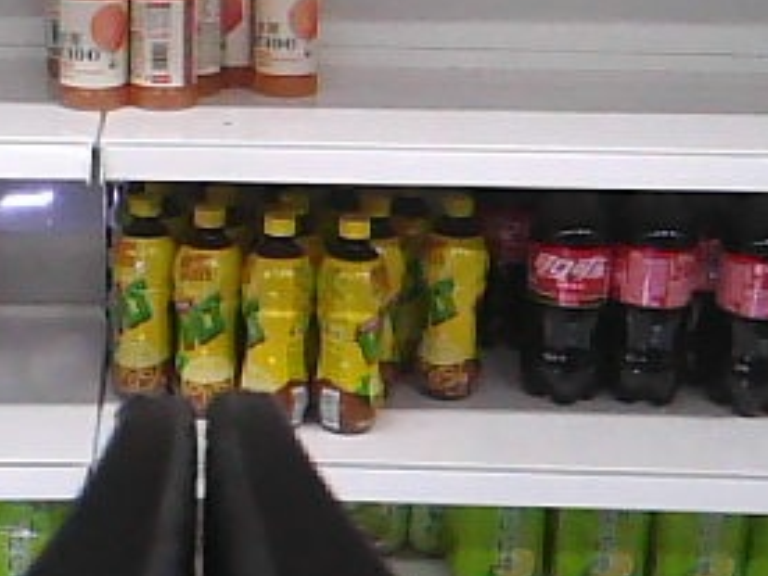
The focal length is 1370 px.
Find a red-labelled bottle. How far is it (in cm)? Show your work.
Pixel: (571, 235)
Edges: (529, 293), (607, 300)
Apparent span = √((607 − 529)² + (300 − 293)²) = 78 px
Real span ≈ 6.3 cm
Distance from the camera = focal length × real span ÷ apparent span = 1370 × 6.3 ÷ 78 = 110.7 cm
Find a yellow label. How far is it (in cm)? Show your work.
Pixel: (454, 257)
Edges: (451, 361), (459, 239)
Apparent span = √((459 − 451)² + (361 − 239)²) = 122 px
Real span ≈ 10.6 cm
Distance from the camera = focal length × real span ÷ apparent span = 1370 × 10.6 ÷ 122 = 119.0 cm
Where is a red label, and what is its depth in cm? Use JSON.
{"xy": [758, 290], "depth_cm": 110.9}
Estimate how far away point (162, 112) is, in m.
1.26
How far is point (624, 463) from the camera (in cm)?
107.8
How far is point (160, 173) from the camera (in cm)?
115.3
